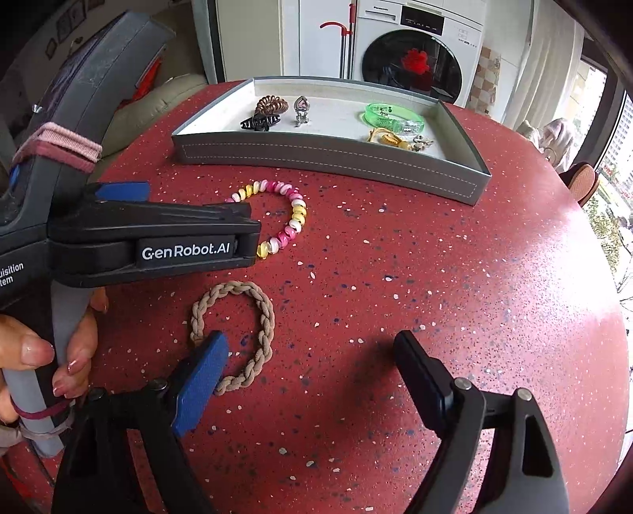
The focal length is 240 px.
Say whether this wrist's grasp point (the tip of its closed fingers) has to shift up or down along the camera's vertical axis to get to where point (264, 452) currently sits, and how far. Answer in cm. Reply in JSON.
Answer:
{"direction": "down", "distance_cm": 5.1}

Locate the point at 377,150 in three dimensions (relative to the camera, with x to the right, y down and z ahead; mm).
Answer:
(51, -90, 163)

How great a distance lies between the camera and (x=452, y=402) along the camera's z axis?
6.3 cm

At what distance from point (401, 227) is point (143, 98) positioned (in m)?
1.11

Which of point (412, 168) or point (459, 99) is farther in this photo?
point (459, 99)

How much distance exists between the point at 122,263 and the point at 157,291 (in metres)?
0.09

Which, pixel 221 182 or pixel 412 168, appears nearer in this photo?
pixel 412 168

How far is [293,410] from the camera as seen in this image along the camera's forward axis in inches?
4.07

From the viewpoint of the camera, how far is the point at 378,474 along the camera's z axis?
84mm

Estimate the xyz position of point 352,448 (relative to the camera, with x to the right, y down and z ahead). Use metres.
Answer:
(0.021, 0.085, 0.093)

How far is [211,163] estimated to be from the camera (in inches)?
8.04

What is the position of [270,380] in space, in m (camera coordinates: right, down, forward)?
(-0.019, 0.055, 0.111)

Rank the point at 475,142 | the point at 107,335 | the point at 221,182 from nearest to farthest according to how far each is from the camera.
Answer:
the point at 107,335 → the point at 221,182 → the point at 475,142

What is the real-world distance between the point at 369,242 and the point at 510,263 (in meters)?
0.13

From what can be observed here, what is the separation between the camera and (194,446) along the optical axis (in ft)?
0.29

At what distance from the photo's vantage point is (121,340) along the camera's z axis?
117 mm

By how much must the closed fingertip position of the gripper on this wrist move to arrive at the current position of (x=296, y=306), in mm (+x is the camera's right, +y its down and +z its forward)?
(-8, -17, 3)

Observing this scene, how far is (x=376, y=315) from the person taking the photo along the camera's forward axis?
12.9 cm

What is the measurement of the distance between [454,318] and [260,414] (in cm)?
12.2

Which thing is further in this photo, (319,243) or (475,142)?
(475,142)

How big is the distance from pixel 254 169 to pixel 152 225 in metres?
0.15

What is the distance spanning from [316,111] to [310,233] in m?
0.21

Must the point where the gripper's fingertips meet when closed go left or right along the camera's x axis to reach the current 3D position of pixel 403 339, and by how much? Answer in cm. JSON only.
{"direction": "right", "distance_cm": 4.2}

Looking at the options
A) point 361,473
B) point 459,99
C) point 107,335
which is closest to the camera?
point 361,473

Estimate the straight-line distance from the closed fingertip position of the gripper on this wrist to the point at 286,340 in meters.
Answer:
0.01

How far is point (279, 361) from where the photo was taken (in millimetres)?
117

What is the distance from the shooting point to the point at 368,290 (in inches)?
5.42
